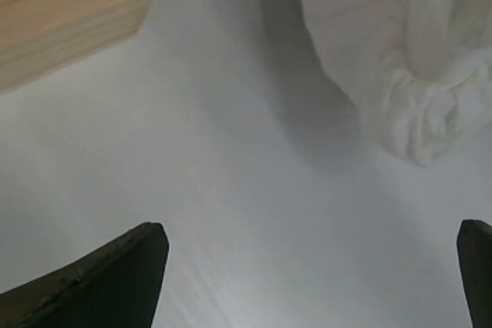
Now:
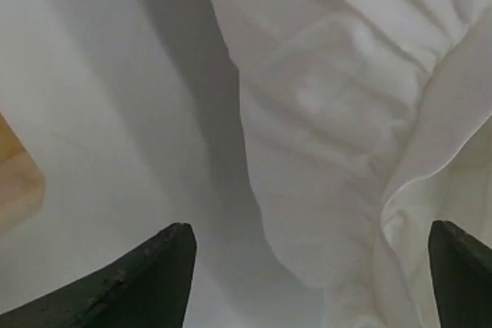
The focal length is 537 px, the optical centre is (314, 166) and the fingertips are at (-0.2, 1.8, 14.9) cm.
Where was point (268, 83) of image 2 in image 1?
out of view
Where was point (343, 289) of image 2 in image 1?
[384, 55]
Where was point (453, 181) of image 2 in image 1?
out of view
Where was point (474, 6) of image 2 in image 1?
out of view
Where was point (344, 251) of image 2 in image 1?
[385, 28]
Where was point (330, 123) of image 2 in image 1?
out of view
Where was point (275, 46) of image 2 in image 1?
out of view
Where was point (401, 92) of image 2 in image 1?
out of view
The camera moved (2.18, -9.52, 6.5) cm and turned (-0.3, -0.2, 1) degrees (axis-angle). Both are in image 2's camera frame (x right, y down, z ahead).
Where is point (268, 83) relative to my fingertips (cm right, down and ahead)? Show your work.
Same point in image 1: out of view, so can't triangulate
Estimated depth ~ 20.8 cm
Right of the camera = (x - centre x) * depth / focal length = (268 - 314) * 20.8 / 537 = -1.8 cm
Down from the camera = (y - centre y) * depth / focal length = (83 - 166) * 20.8 / 537 = -3.2 cm
Offset = (right, down, depth) - fingertips = (-1.8, -3.2, 20.8) - (-0.2, 1.8, 14.9) = (-1.6, -5.0, 5.9) cm
Is that point where the fingertips would close? no
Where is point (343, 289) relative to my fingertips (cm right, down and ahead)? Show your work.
Same point in image 1: (384, 55)
Lens distortion: small
Without the rotation = (384, 55) rotated by (0.3, 0.2, -1) degrees = (384, 51)
Parallax in y = 51 - 289 = -238 px
Pixels from centre = 51 - 166 = -115 px
Depth = (focal length * move down - pixels from centre * move ahead) / parallax = (537 * (-9.52) - (-115) * 6.5) / (-238) = (-5112.24 - (-747.5)) / (-238) = -4364.74 / (-238) = 18.3 cm
Right of the camera = (x - centre x) * depth / focal length = (343 - 314) * 18.3 / 537 = 1.0 cm
Down from the camera = (y - centre y) * depth / focal length = (289 - 166) * 18.3 / 537 = 4.2 cm
Offset = (right, down, depth) - fingertips = (1.0, 4.2, 18.3) - (-0.2, 1.8, 14.9) = (1.2, 2.4, 3.4) cm
Is that point where the fingertips would close? no
